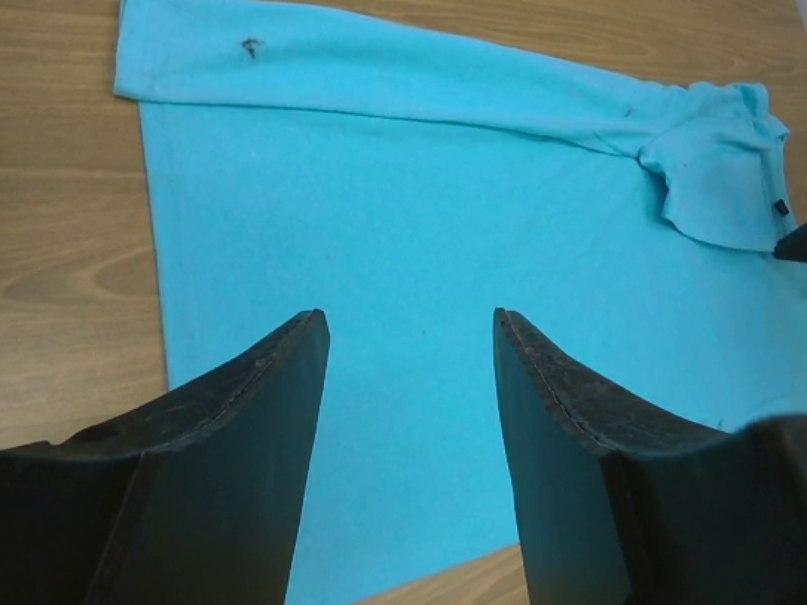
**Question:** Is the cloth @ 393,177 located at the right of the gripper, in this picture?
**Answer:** no

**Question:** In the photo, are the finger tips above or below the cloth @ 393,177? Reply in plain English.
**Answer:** In the photo, the finger tips are below the cloth @ 393,177.

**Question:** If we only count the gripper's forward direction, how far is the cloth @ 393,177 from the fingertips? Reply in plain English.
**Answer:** Depth-wise, along the approach, the cloth @ 393,177 lies in front of the fingers by 19.3 centimeters.

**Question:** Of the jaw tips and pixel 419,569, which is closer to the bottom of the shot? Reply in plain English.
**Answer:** Pixel 419,569 is nearer the bottom of the shot than the jaw tips.

